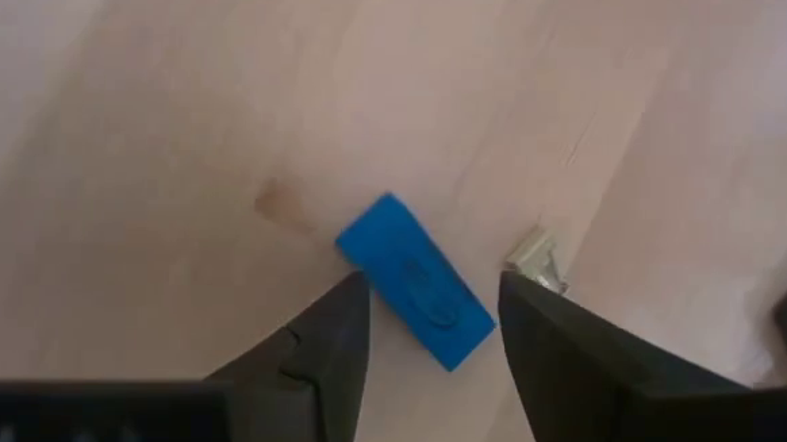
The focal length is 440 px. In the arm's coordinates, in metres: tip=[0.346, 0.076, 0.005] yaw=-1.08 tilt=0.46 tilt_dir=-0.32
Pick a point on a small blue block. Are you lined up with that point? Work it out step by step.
Small blue block: pixel (387, 243)
Going straight down, the gripper lands at: (408, 291)
Gap right in the image ≈ -0.006 m
Gap up in the image ≈ 0.014 m
Image right, in the arm's axes = (cos(yaw), sin(yaw)) = (cos(-1.08), sin(-1.08)) = (0.471, -0.882)
Image up, in the arm's axes = (-sin(yaw), cos(yaw)) = (0.882, 0.471)
Move = gap right · image right + gap up · image up = -0.006 · (0.471, -0.882) + 0.014 · (0.882, 0.471) = (0.010, 0.012) m
Target = tip + move = (0.346, 0.076) + (0.010, 0.012) = (0.356, 0.088) m
Distance to move = √(0.010² + 0.012²) = 0.016 m
Lined up (within 0.02 m)? 0.016 < 0.02, so yes
